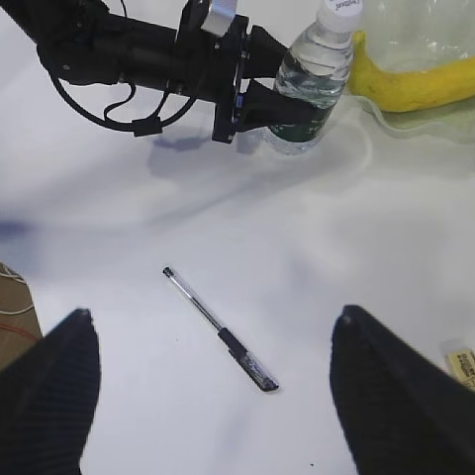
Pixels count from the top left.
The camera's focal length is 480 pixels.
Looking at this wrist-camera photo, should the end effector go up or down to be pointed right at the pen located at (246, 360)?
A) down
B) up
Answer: A
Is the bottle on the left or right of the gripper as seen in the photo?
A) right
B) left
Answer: A
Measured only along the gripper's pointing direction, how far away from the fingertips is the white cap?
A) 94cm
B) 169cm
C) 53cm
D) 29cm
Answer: D
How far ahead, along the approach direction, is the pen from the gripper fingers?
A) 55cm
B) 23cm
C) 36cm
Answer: B
